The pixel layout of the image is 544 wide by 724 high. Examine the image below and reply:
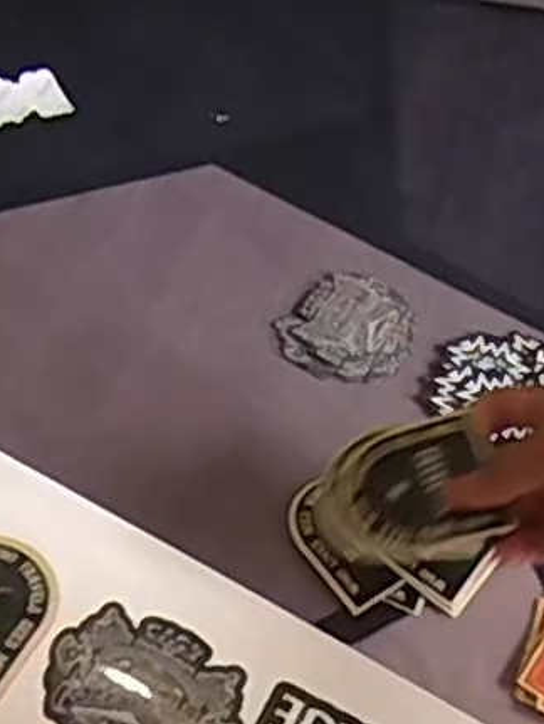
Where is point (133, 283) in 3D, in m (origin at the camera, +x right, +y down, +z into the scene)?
(-0.080, -0.046, 0.573)

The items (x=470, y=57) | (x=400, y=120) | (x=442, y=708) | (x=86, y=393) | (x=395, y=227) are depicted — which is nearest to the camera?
(x=442, y=708)

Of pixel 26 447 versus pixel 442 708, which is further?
pixel 26 447

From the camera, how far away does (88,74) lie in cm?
70.2

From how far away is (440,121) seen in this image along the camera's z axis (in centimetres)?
71.1

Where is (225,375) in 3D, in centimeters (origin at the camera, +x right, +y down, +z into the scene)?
(-2.6, 0.7, 54.2)

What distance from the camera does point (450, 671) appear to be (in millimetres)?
450

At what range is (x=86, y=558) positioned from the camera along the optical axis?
0.42 metres

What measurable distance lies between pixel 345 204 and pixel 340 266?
2.07 inches

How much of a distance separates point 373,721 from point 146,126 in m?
0.44

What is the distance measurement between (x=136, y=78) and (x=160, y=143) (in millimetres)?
69

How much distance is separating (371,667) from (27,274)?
11.87 inches

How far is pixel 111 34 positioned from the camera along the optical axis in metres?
0.73

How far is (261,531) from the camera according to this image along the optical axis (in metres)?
0.48

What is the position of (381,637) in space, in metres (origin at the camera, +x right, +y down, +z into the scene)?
(0.050, 0.126, 0.457)

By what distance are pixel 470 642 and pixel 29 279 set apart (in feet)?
1.02

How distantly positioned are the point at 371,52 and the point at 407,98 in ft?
0.20

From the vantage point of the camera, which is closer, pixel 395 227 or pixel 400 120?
pixel 395 227

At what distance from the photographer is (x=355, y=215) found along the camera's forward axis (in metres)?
0.63

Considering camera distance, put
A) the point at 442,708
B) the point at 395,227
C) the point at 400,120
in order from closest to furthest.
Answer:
1. the point at 442,708
2. the point at 395,227
3. the point at 400,120

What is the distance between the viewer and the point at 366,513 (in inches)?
17.41

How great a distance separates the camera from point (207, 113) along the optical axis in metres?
0.69

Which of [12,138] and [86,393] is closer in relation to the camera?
[86,393]
